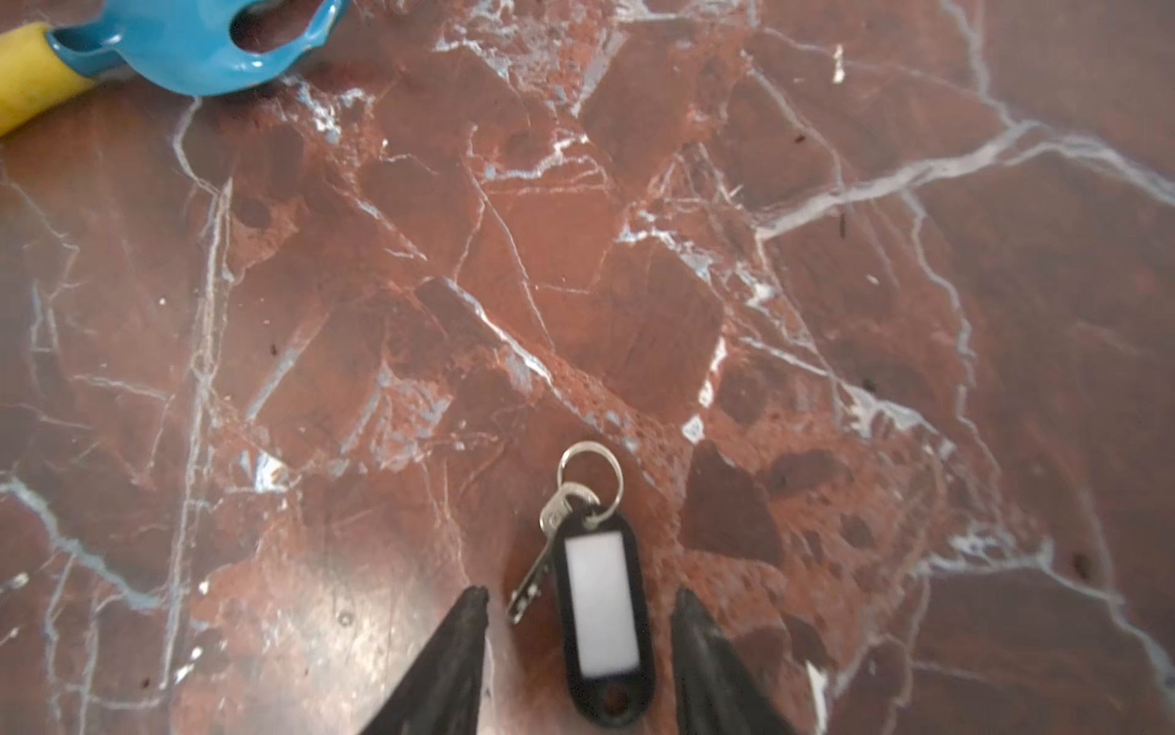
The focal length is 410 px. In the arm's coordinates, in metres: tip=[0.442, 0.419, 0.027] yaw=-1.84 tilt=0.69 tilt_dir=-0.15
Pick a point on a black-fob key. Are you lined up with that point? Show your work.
Black-fob key: pixel (597, 565)
Where the gripper would land if lowered straight down: (571, 594)
Error right in the image ≈ 0.006 m
Error up in the image ≈ 0.007 m
Image right, in the arm's axes = (cos(yaw), sin(yaw)) = (cos(-1.84), sin(-1.84)) = (-0.266, -0.964)
Image up, in the arm's axes = (-sin(yaw), cos(yaw)) = (0.964, -0.266)
Move = error right * image right + error up * image up = 0.006 * (-0.266, -0.964) + 0.007 * (0.964, -0.266) = (0.005, -0.008) m
New position = tip + move = (0.442, 0.419) + (0.005, -0.008) = (0.447, 0.411) m
Distance to move = sqrt(0.005^2 + (-0.008)^2) = 0.009 m
Lined up (within 0.02 m)? 0.009 < 0.02, so yes
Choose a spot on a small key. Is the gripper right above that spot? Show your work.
Small key: pixel (557, 509)
Where the gripper would land if lowered straight down: (571, 594)
Error right in the image ≈ -0.004 m
Error up in the image ≈ 0.019 m
Image right, in the arm's axes = (cos(yaw), sin(yaw)) = (cos(-1.84), sin(-1.84)) = (-0.266, -0.964)
Image up, in the arm's axes = (-sin(yaw), cos(yaw)) = (0.964, -0.266)
Move = error right * image right + error up * image up = -0.004 * (-0.266, -0.964) + 0.019 * (0.964, -0.266) = (0.019, -0.001) m
New position = tip + move = (0.442, 0.419) + (0.019, -0.001) = (0.461, 0.418) m
Distance to move = sqrt(0.019^2 + (-0.001)^2) = 0.019 m
Lined up (within 0.02 m)? 0.019 < 0.02, so yes
